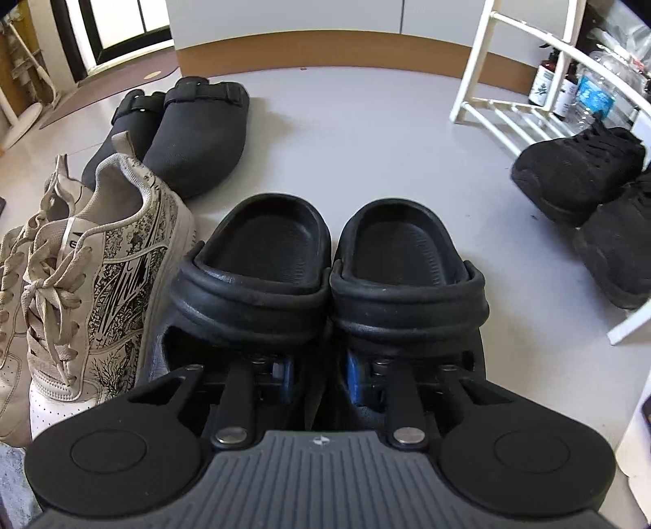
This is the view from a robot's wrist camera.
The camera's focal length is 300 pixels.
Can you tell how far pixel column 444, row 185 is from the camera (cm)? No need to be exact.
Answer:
32 centimetres
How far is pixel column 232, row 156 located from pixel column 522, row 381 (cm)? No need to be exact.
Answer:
36 centimetres
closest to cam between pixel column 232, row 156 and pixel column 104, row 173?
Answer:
Pixel column 104, row 173
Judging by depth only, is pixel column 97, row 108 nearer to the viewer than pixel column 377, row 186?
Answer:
Nope
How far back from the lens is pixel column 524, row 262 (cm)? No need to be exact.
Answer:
26 centimetres
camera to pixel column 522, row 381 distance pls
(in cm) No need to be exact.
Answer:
20 centimetres
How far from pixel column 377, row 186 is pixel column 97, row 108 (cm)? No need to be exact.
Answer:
80 centimetres
